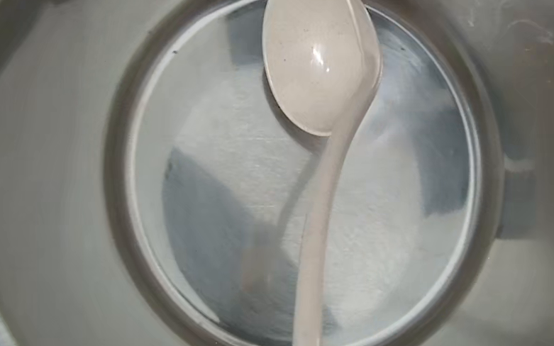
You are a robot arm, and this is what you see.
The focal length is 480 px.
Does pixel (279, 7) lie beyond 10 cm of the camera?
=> yep
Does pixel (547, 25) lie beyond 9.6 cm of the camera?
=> yep
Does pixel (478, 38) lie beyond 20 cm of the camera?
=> yep
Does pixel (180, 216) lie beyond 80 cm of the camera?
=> nope
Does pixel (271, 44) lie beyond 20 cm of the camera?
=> yep
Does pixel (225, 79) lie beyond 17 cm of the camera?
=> yep
